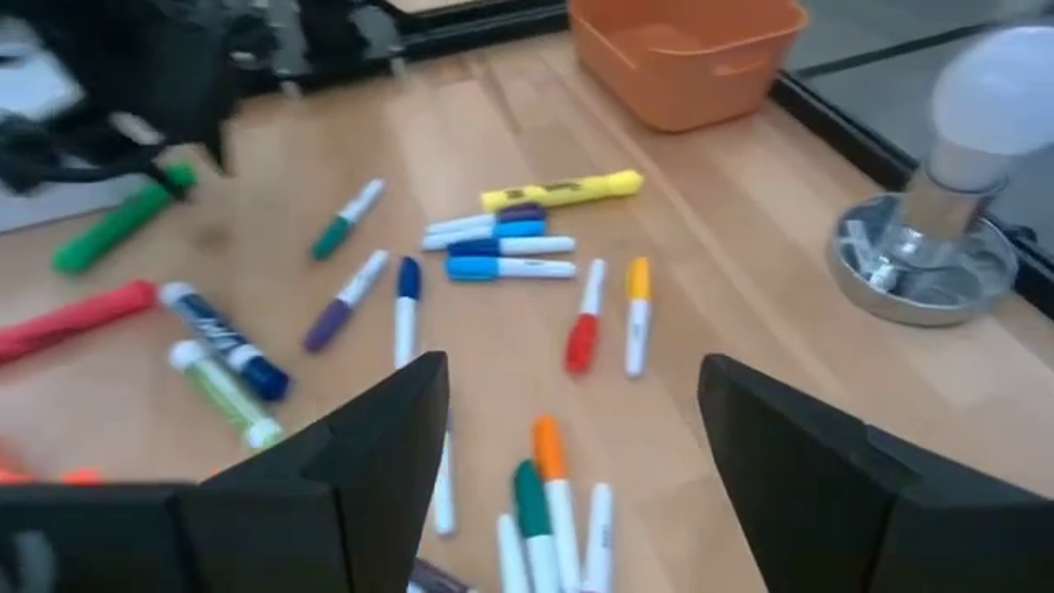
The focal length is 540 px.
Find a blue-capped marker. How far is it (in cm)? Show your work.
Location: (470, 269)
Endpoints: (447, 269), (575, 269)
Size in the image = 575 - 447 = 128 px
Real size ≈ 8.6 cm
Depth = focal length * real size / size in the image = 540 * 8.6 / 128 = 36.3 cm
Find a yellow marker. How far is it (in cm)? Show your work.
Location: (565, 191)
Endpoints: (484, 205), (643, 180)
Size in the image = sqrt((643 - 484)^2 + (205 - 180)^2) = 161 px
Real size ≈ 12.2 cm
Depth = focal length * real size / size in the image = 540 * 12.2 / 161 = 40.9 cm
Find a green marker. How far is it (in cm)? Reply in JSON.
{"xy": [331, 238], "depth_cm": 38.6}
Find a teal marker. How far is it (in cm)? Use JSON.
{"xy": [532, 513], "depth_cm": 25.7}
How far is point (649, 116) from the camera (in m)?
0.454
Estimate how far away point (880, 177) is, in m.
0.409
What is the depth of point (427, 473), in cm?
9.3
